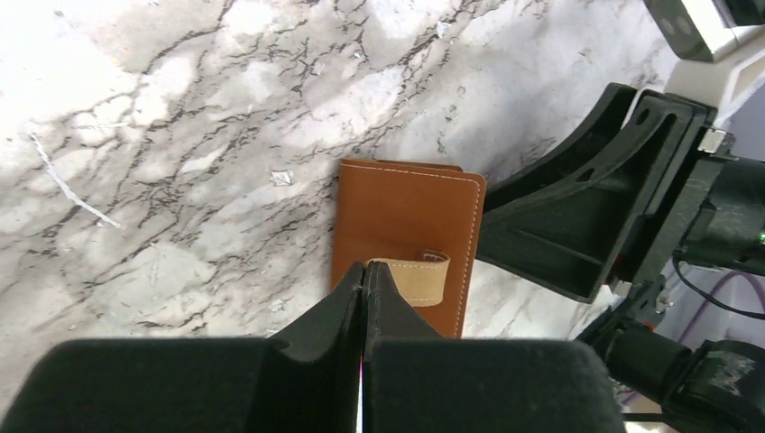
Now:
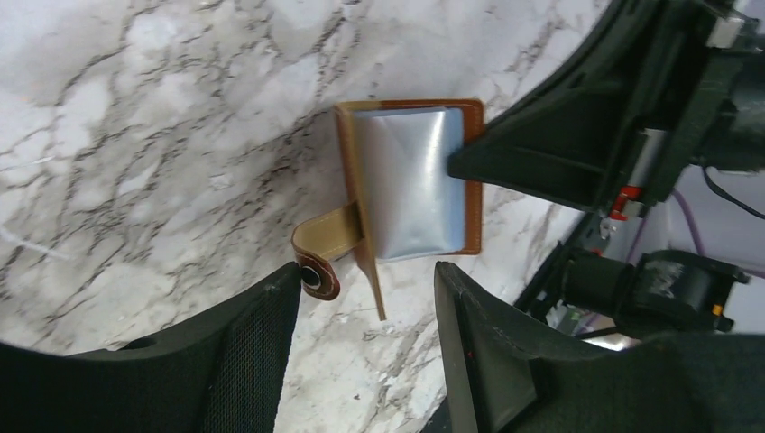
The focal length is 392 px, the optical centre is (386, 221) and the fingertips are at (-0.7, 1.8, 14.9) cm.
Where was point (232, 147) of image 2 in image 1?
[300, 145]
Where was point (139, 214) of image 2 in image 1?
[196, 195]
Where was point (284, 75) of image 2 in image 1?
[366, 82]
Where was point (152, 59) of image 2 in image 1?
[242, 43]
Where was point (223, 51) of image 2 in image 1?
[312, 48]
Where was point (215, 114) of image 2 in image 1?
[290, 108]
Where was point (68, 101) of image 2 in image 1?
[155, 71]
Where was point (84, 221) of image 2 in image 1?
[142, 192]
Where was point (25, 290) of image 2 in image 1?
[72, 250]
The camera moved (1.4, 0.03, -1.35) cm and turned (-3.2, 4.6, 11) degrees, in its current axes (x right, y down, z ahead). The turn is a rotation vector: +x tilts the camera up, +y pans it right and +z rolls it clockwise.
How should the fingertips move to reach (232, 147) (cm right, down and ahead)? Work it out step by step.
Same point in image 1: (300, 145)
Lens distortion: small
Without the rotation = (300, 145) rotated by (3.2, -4.6, -11) degrees = (250, 142)
Parallax in x = 250 - 232 = 18 px
Pixels from centre = 250 - 386 = -136 px
Depth = (focal length × move right - pixels from centre × move ahead) / parallax = (392 × 1.4 - (-136) × (-1.35)) / 18 = (548.8 - 183.6) / 18 = 365.2 / 18 = 20.3 cm
Right of the camera = (x - centre x) × depth / focal length = (232 - 386) × 20.3 / 392 = -8.0 cm
Down from the camera = (y - centre y) × depth / focal length = (147 - 221) × 20.3 / 392 = -3.8 cm
Offset = (right, down, depth) - fingertips = (-8.0, -3.8, 20.3) - (-0.7, 1.8, 14.9) = (-7.3, -5.6, 5.4) cm
Is that point where the fingertips would close? no
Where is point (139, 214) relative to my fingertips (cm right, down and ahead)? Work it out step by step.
Same point in image 1: (196, 195)
Lens distortion: small, but the shift is too small to rely on once the turn is undone
Depth ≈ 18.0 cm
Right of the camera ≈ -11.5 cm
Down from the camera ≈ -0.3 cm
Offset = (right, down, depth) - fingertips = (-11.5, -0.3, 18.0) - (-0.7, 1.8, 14.9) = (-10.8, -2.1, 3.1) cm
Is that point where the fingertips would close? no
